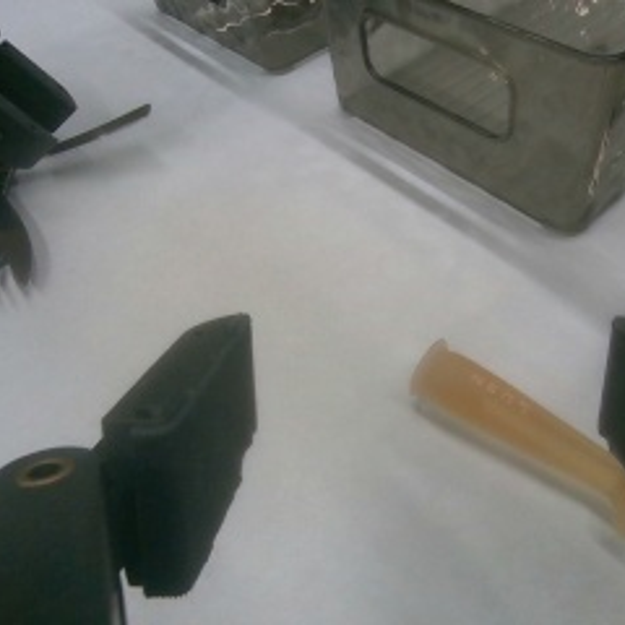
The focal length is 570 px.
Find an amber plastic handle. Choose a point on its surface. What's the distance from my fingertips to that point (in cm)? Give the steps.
Where the fingertips would meet: pixel (421, 346), depth ≈ 11.2 cm
Amber plastic handle: pixel (516, 423), depth ≈ 17.1 cm
Forward = object depth - fingertip depth = 17.1 - 11.2 = 5.9 cm
Right of the fingertips ≈ 3.3 cm
Down from the fingertips ≈ 2.7 cm
Distance = √(forward² + right² + down²) = √(5.9² + 3.3² + 2.7²) = 7.3 cm
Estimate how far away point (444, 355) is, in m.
0.182
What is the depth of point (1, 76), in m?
0.257
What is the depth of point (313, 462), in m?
0.182
